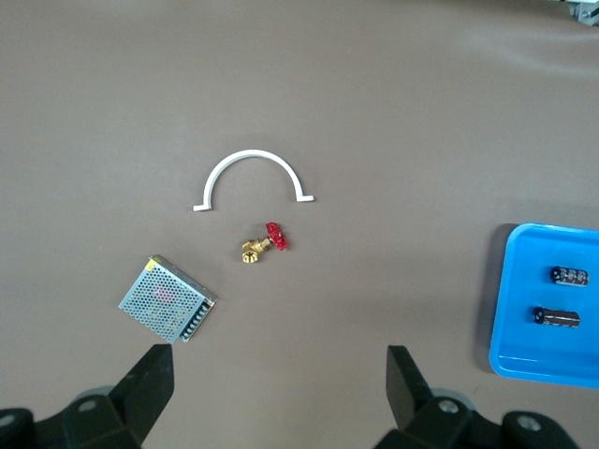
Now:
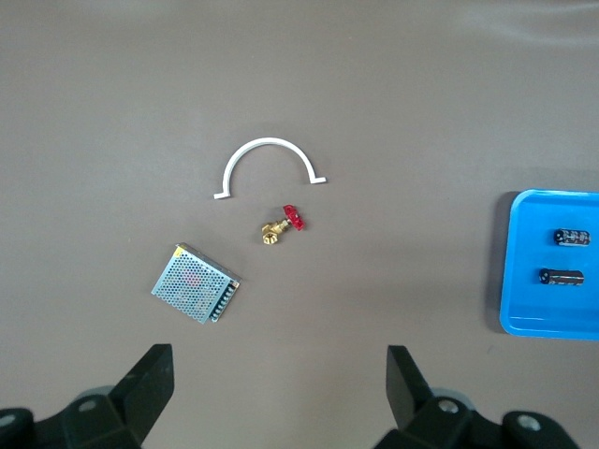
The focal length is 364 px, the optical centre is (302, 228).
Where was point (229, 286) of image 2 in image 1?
[203, 305]
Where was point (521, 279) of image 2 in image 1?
[514, 316]
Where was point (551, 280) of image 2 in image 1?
[546, 320]
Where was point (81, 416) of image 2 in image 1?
on the gripper
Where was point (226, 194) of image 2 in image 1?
[207, 206]
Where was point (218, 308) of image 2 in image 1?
[190, 327]
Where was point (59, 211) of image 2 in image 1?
[27, 213]
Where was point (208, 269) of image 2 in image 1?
[181, 286]
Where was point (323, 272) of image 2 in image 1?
[304, 296]
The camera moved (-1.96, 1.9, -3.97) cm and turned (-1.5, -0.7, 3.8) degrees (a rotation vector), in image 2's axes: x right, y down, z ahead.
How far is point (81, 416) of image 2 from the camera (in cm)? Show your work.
Same point in image 1: it moves with the camera, so can't triangulate
Depth: about 10.0 cm
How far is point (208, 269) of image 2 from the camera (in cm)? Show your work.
Same point in image 1: (181, 286)
Lens distortion: small
With the camera's turn undone = (181, 286) rotated by (1.5, 0.7, -3.8) degrees = (190, 284)
Parallax in x = 190 - 208 = -18 px
Pixels from centre = 190 - 302 = -112 px
Depth = (focal length * move right - pixels from centre * move ahead) / parallax = (364 * (-1.96) - (-112) * (-3.97)) / (-18) = (-713.44 - 444.64) / (-18) = -1158.08 / (-18) = 64.3 cm
